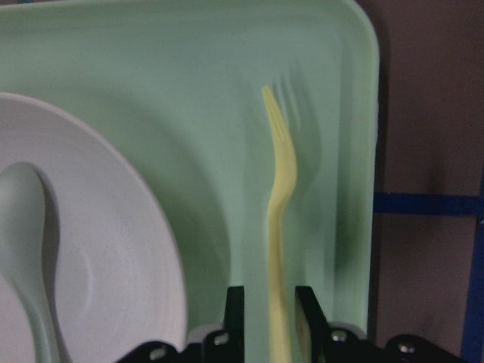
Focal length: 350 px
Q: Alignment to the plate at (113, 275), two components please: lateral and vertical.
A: Move 8.3 cm left and 0.4 cm up.
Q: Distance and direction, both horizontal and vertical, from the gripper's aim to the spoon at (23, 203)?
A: 12.5 cm left and 4.5 cm up.
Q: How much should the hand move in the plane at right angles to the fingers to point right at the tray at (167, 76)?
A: Adjust 5.1 cm left and 11.0 cm up.
